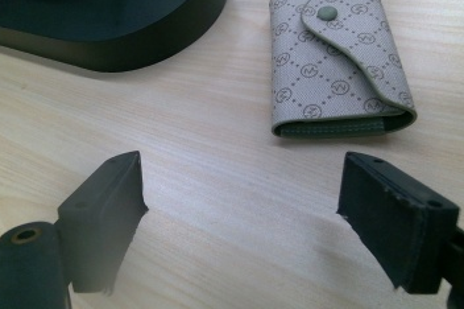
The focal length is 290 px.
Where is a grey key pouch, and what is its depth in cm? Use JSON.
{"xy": [331, 65], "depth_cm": 14.5}
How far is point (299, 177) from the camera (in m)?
0.143
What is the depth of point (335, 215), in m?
0.131
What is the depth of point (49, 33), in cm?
25.8
